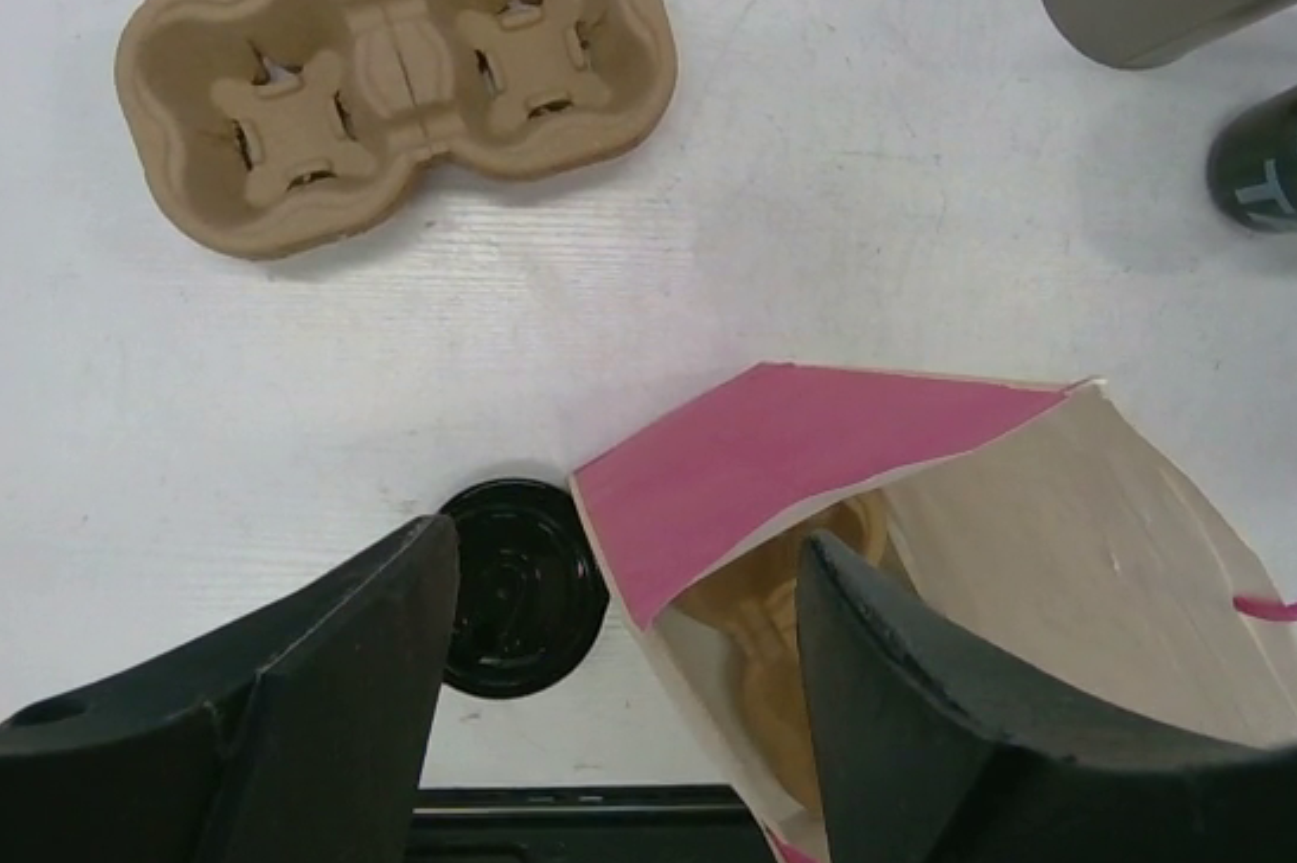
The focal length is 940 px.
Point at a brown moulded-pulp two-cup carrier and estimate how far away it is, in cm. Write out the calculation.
Position in the image: (288, 88)
Endpoints: (137, 143), (661, 3)
Span in pixels = √((661 - 137)² + (143 - 3)²) = 542 px
True span ≈ 21.1 cm
Depth = focal length · true span / span in pixels = 940 · 21.1 / 542 = 36.6 cm
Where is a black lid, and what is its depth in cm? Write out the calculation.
Position in the image: (534, 593)
Endpoints: (523, 479), (529, 692)
Span in pixels = √((529 - 523)² + (692 - 479)²) = 213 px
True span ≈ 9.3 cm
Depth = focal length · true span / span in pixels = 940 · 9.3 / 213 = 41.0 cm
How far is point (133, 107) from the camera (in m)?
0.352
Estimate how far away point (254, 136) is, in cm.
39.5
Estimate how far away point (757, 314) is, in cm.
45.0
